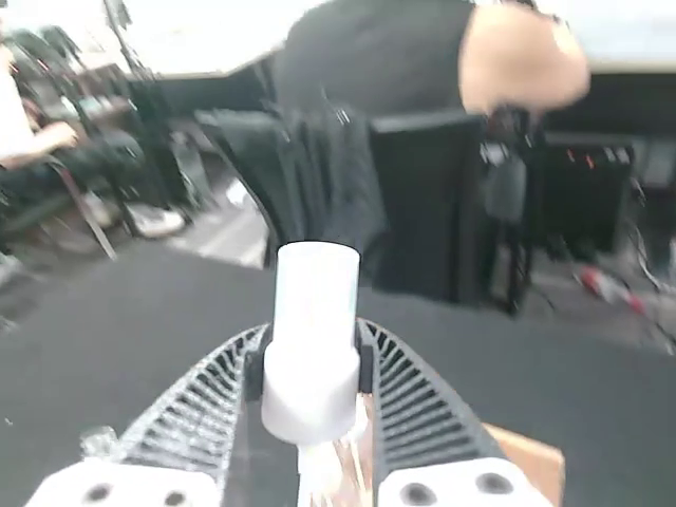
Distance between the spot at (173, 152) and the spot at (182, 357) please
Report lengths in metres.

1.908

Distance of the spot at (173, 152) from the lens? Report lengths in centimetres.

226.4

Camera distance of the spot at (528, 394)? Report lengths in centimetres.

42.9

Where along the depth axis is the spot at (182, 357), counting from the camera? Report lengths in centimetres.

53.7

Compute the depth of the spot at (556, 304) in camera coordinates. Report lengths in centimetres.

146.7

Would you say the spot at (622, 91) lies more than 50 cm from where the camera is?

yes

